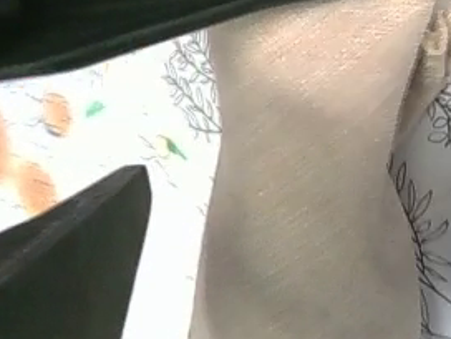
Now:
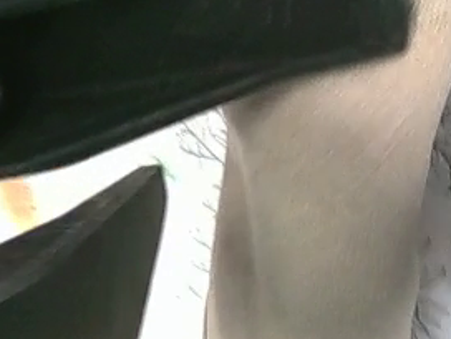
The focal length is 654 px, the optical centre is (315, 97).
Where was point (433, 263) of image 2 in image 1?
[436, 216]
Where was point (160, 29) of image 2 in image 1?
out of view
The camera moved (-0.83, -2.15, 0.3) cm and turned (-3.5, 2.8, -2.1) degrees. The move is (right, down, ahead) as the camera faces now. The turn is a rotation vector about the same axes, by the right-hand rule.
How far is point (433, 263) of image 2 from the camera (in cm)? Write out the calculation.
Match in image 1: (436, 216)
Lens distortion: small
Corrected for the turn = (436, 216) rotated by (3.5, -2.8, 2.1) degrees = (399, 178)
Parallax in y = 178 - 263 = -85 px
Pixels from centre = 178 - 97 = 81 px
Depth = (focal length · move down - pixels from centre · move ahead) / parallax = (654 · (-2.15) - 81 · 0.3) / (-85) = (-1406.1 - 24.3) / (-85) = -1430.4 / (-85) = 16.8 cm
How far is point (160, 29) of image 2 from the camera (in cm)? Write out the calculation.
Match in image 1: out of view, so can't triangulate
Depth ≈ 10.0 cm
